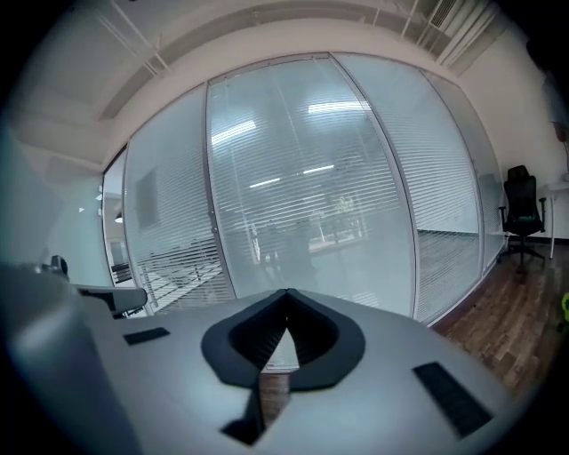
I want to know how far the surface at (247, 115) is from the surface at (345, 269). In inches, please.
44.9 in
the depth at the surface at (164, 203), in inches?
30.8 in
the depth at the surface at (345, 269), in inches?
27.2 in
What's the range from the camera to the surface at (300, 295), in inches?
3.6 in
The surface at (190, 273) closer than 15 in to the lens? Return a boolean.
False
the depth at the surface at (247, 115), in inches?
28.5 in
